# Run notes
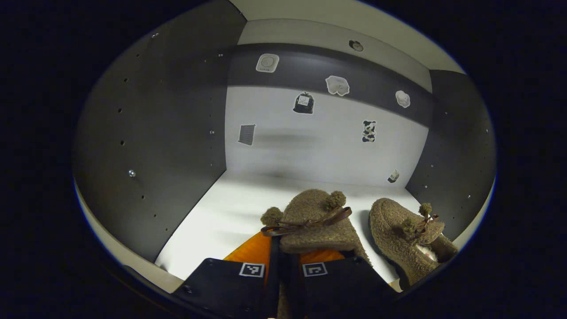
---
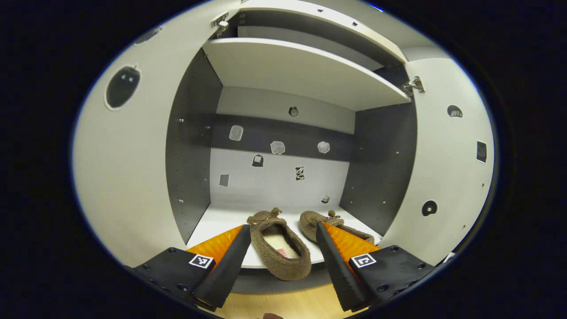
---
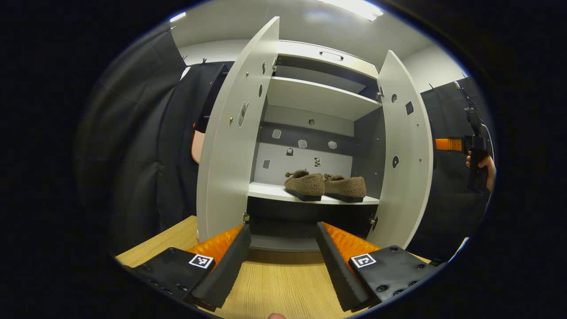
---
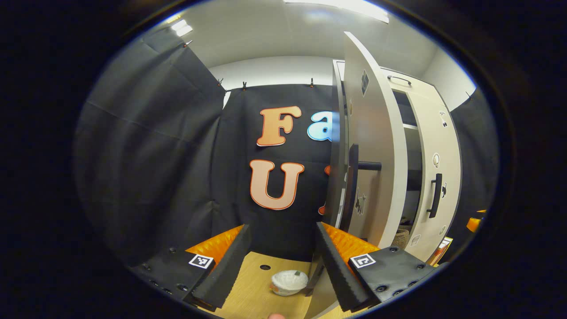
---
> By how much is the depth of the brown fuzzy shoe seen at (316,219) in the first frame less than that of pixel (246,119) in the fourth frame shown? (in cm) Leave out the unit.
84.9
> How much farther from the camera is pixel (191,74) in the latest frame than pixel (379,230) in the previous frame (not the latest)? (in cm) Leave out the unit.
17.9
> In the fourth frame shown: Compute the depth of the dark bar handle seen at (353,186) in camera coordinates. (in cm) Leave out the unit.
13.2
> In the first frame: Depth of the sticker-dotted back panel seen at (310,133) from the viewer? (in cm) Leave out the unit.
28.3
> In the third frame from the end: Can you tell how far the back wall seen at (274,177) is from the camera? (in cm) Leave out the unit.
47.2
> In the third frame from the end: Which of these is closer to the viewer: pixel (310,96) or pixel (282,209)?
pixel (310,96)
